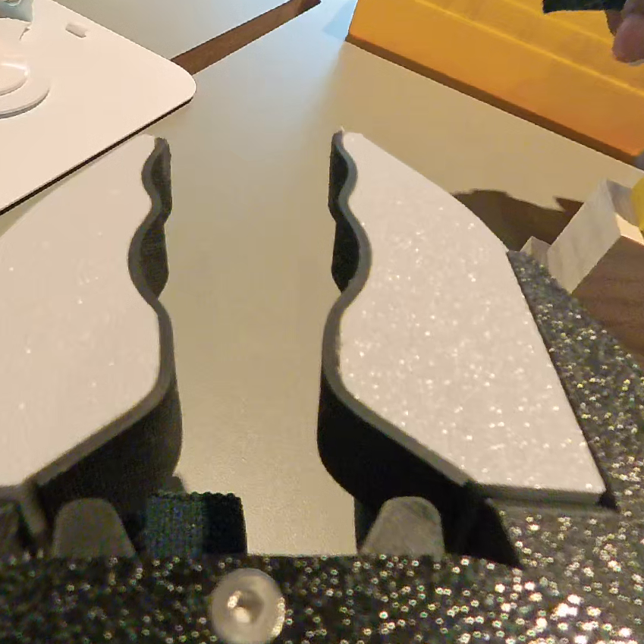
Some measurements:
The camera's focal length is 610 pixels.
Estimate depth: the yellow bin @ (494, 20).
466 mm
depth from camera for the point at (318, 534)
197 mm
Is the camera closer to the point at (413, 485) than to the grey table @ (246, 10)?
yes
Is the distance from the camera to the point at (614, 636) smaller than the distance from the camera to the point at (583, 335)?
yes
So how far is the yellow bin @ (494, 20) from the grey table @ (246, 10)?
200 mm
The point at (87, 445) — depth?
68 mm
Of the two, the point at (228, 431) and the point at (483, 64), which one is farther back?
the point at (483, 64)
